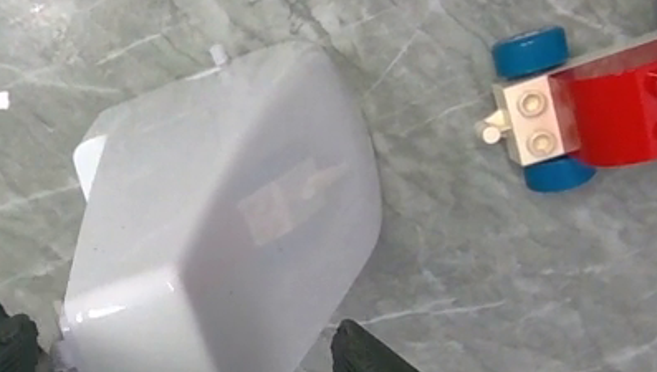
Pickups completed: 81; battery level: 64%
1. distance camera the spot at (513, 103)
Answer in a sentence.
Along the camera's viewing axis, the spot at (513, 103) is 11.5 in out.
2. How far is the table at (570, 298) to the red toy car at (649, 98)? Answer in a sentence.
Going straight from the table at (570, 298) to the red toy car at (649, 98) covers 4.6 in.
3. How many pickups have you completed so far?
I have completed 81 pickups so far.
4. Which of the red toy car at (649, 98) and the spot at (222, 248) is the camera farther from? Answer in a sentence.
Comparing how far the red toy car at (649, 98) and the spot at (222, 248) are from the camera, the farther is the red toy car.
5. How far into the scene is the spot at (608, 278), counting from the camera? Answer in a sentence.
The z-distance from the camera to the spot at (608, 278) is 13.4 in.
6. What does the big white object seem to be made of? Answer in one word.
Plastic
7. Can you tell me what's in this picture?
A large white object with smooth, angled sides sits on a grey marble-patterned surface, with part of a red toy car with blue wheels to its right and dark gripper tips at the bottom edge.
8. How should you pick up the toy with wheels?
Grip it gently across its body and lift it straight up, so that it doesn't roll away.
